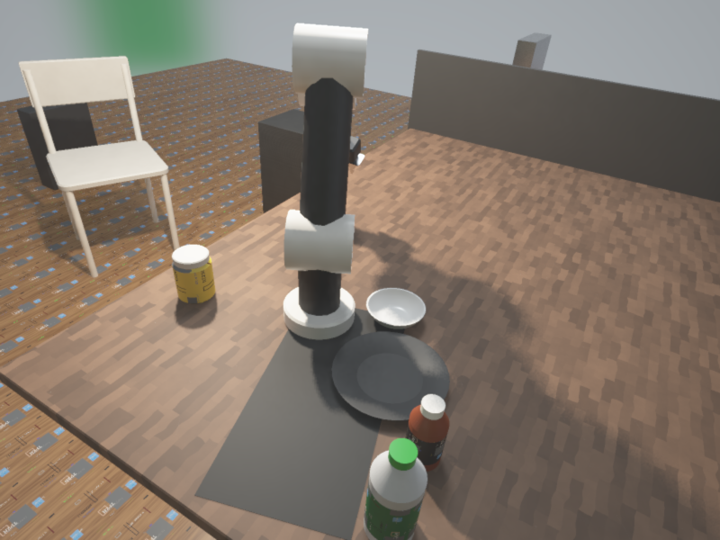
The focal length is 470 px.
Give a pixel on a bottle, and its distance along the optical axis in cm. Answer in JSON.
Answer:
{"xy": [428, 430], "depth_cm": 59.6}

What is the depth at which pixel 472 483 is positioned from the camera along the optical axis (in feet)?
2.06

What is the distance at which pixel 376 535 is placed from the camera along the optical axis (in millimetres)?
544

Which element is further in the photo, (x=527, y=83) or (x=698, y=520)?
(x=527, y=83)

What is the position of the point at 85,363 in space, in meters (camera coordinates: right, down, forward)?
(-0.440, 0.150, 0.757)

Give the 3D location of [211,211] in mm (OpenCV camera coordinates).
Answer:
(-870, -339, 2756)

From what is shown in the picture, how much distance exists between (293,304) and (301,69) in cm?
39.4

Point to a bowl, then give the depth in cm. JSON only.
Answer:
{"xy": [395, 308], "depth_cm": 91.7}

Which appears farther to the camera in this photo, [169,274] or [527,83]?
[527,83]

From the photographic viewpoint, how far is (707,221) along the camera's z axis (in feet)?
4.38

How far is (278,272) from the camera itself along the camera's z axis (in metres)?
1.00

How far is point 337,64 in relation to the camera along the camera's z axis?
27.41 inches

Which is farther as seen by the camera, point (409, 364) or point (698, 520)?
point (409, 364)

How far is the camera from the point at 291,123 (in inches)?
84.16

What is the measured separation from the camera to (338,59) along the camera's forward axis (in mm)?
694

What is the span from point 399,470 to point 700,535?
41.8 cm

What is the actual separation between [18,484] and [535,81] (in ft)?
6.57

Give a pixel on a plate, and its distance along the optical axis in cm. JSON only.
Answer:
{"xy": [389, 373], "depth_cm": 77.5}

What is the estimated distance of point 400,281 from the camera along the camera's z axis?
100.0cm

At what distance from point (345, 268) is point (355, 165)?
37.7 cm
